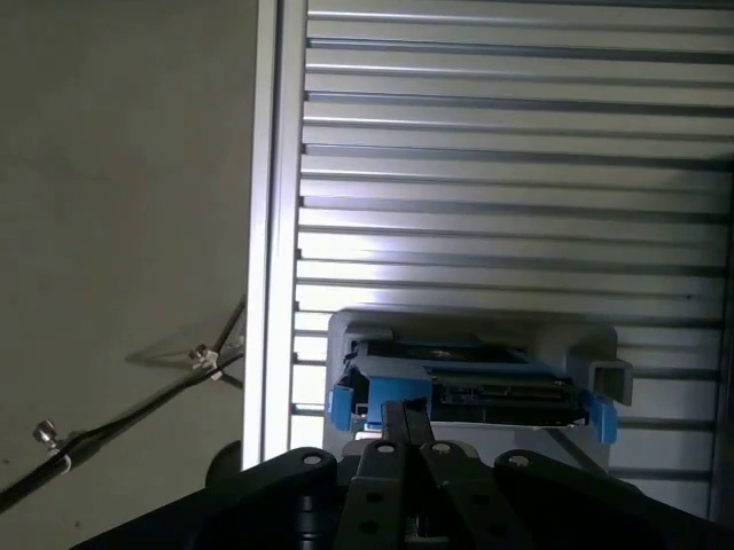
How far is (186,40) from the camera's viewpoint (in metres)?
1.191

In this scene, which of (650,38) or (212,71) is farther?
(212,71)

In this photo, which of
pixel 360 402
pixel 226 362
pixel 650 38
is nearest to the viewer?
pixel 360 402

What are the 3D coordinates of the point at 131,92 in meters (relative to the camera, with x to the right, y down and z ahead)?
(-0.631, -0.507, 1.205)

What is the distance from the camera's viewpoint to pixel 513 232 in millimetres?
354

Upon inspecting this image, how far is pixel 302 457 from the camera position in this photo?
0.109 metres

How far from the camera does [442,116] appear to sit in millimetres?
354

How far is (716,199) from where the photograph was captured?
352 mm

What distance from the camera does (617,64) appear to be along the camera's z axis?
1.150ft

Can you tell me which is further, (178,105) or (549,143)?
(178,105)

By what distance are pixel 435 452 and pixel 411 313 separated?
0.776 ft

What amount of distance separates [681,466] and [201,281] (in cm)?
109.3

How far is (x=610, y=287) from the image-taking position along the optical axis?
354 millimetres

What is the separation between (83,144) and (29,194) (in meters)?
0.211

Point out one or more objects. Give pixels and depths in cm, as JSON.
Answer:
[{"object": "disk", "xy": [459, 385], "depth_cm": 20.0}]

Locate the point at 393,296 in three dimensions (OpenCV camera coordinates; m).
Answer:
(0.021, 0.012, 0.353)

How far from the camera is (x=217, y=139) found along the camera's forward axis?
3.907 ft

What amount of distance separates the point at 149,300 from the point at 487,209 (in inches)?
42.91
